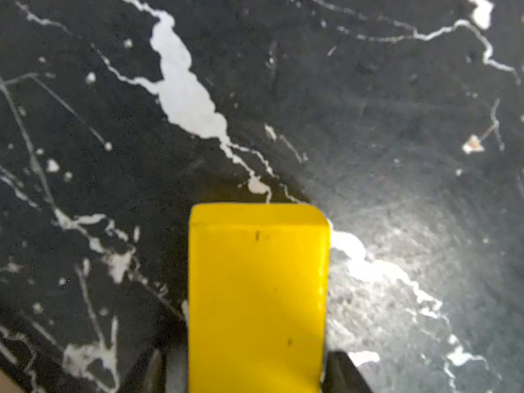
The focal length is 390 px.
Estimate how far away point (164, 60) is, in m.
0.088
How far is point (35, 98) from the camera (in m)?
0.088
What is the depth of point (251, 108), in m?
0.092
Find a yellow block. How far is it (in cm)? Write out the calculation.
Position in the image: (257, 247)
Endpoints: (189, 356), (322, 358)
Apparent span = √((322 - 189)² + (358 - 356)²) = 133 px
True span ≈ 2.8 cm
Distance from the camera = focal length · true span / apparent span = 390 · 2.8 / 133 = 8.2 cm
